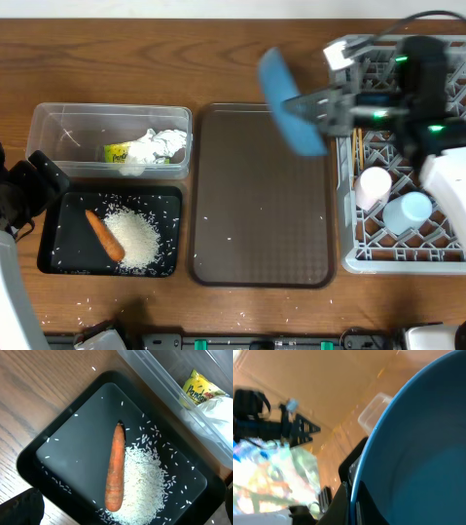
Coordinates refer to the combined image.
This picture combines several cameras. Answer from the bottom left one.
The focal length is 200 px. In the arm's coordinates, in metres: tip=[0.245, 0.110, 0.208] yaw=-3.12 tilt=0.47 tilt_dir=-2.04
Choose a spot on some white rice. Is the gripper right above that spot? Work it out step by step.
White rice: at (140, 482)
Spot straight below the gripper: (99, 441)
Error right in the image ≈ 0.067 m
Error up in the image ≈ -0.067 m
Image right, in the arm's axes = (cos(yaw), sin(yaw)) = (cos(-3.12), sin(-3.12)) = (-1.000, -0.022)
Image up, in the arm's axes = (-sin(yaw), cos(yaw)) = (0.022, -1.000)
Move = error right * image right + error up * image up = 0.067 * (-1.000, -0.022) + (-0.067) * (0.022, -1.000) = (-0.068, 0.066) m
New position = tip + move = (0.245, 0.110) + (-0.068, 0.066) = (0.177, 0.176) m
Distance to move = sqrt((-0.068)^2 + 0.066^2) = 0.095 m
Lined up (within 0.02 m)? 0.095 >= 0.02, so no
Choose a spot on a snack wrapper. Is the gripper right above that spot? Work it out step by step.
Snack wrapper: at (200, 390)
Spot straight below the gripper: (99, 441)
Error right in the image ≈ 0.162 m
Error up in the image ≈ 0.082 m
Image right, in the arm's axes = (cos(yaw), sin(yaw)) = (cos(-3.12), sin(-3.12)) = (-1.000, -0.022)
Image up, in the arm's axes = (-sin(yaw), cos(yaw)) = (0.022, -1.000)
Move = error right * image right + error up * image up = 0.162 * (-1.000, -0.022) + 0.082 * (0.022, -1.000) = (-0.160, -0.086) m
New position = tip + move = (0.245, 0.110) + (-0.160, -0.086) = (0.085, 0.024) m
Distance to move = sqrt((-0.160)^2 + (-0.086)^2) = 0.182 m
Lined up (within 0.02 m)? 0.182 >= 0.02, so no
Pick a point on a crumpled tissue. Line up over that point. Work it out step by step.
Crumpled tissue: at (230, 421)
Spot straight below the gripper: (99, 441)
Error right in the image ≈ 0.192 m
Error up in the image ≈ 0.033 m
Image right, in the arm's axes = (cos(yaw), sin(yaw)) = (cos(-3.12), sin(-3.12)) = (-1.000, -0.022)
Image up, in the arm's axes = (-sin(yaw), cos(yaw)) = (0.022, -1.000)
Move = error right * image right + error up * image up = 0.192 * (-1.000, -0.022) + 0.033 * (0.022, -1.000) = (-0.191, -0.037) m
New position = tip + move = (0.245, 0.110) + (-0.191, -0.037) = (0.054, 0.073) m
Distance to move = sqrt((-0.191)^2 + (-0.037)^2) = 0.195 m
Already lined up (within 0.02 m)? 0.195 >= 0.02, so no
